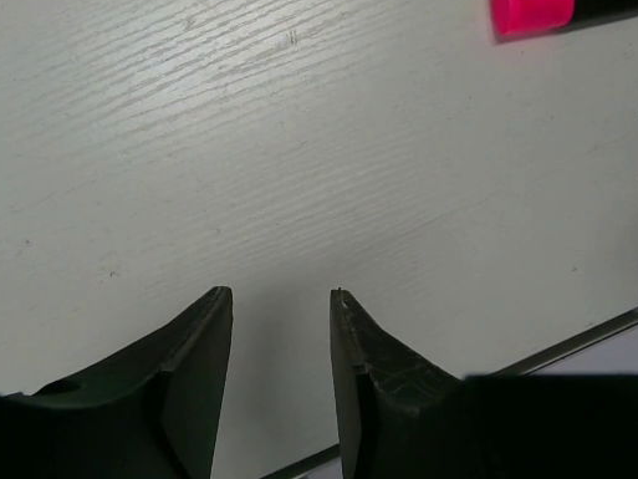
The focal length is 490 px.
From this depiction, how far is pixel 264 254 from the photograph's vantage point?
0.244 meters

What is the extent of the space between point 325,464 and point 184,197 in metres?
0.162

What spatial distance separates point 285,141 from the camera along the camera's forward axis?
0.779 feet

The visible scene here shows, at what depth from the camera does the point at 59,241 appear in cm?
22.8

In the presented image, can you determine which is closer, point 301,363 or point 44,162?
point 44,162

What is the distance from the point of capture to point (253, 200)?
0.785ft

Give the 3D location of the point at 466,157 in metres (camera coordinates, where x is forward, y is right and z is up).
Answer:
(0.252, 0.075, 0.042)

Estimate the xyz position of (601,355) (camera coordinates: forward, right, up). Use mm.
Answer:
(276, 157, -64)

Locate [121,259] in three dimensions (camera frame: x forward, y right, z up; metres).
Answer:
(0.234, -0.097, -0.010)

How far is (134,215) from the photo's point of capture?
0.232 m

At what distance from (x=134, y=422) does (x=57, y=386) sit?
1.9 centimetres

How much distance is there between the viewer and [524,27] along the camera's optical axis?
235mm

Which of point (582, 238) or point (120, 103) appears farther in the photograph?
point (582, 238)

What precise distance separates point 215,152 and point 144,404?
0.179m

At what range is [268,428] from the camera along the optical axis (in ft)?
0.847

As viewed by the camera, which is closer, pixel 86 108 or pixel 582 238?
pixel 86 108

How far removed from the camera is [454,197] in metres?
0.254

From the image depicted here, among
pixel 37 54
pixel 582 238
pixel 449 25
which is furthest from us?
pixel 582 238

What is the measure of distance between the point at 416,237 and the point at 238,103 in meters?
0.111

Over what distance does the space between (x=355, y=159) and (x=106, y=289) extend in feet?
0.454

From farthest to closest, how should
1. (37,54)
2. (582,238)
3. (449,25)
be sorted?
(582,238), (449,25), (37,54)

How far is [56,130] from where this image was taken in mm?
221

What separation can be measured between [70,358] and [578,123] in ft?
0.940
